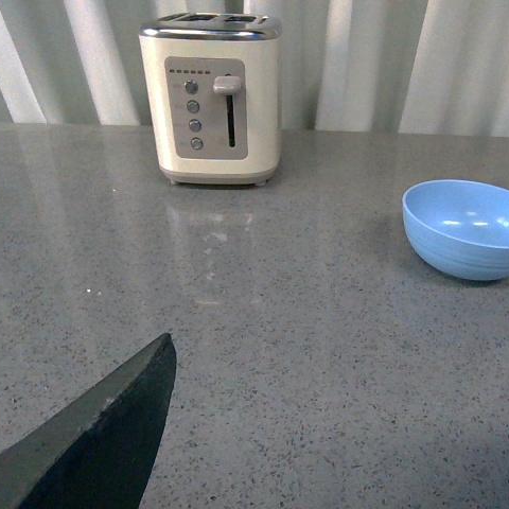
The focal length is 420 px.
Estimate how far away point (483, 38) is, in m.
0.701
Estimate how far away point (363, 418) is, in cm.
25.8
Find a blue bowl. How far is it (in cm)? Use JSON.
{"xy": [474, 230], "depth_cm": 44.0}
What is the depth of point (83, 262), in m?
0.392
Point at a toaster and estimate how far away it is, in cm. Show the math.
Pixel: (210, 64)
Endpoints: (148, 98), (279, 98)
Size in pixels = 279 - 148 = 131 px
Physical size ≈ 14.7 cm
Depth = focal length × physical size / size in pixels = 420 × 14.7 / 131 = 47.1 cm
